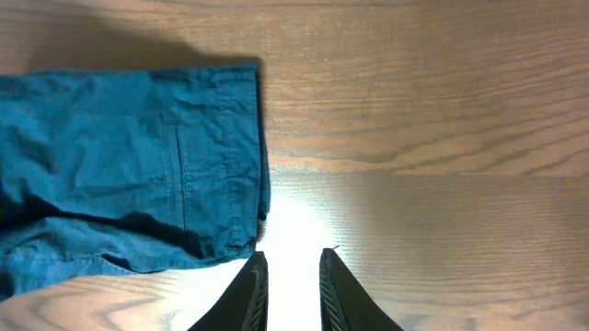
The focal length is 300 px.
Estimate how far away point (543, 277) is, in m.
0.349
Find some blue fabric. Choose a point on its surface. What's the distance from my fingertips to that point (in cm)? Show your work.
Where the fingertips would meet: at (291, 273), depth ≈ 9.5 cm
Blue fabric: at (135, 189), depth ≈ 37.1 cm
Forward = object depth - fingertip depth = 37.1 - 9.5 = 27.6 cm
Right of the fingertips ≈ -19.4 cm
Down from the fingertips ≈ -0.2 cm
Straight-line distance = √(forward² + right² + down²) = √(27.6² + (-19.4)² + (-0.2)²) = 33.7 cm
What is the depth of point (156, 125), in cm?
35.9
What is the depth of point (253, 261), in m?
0.084
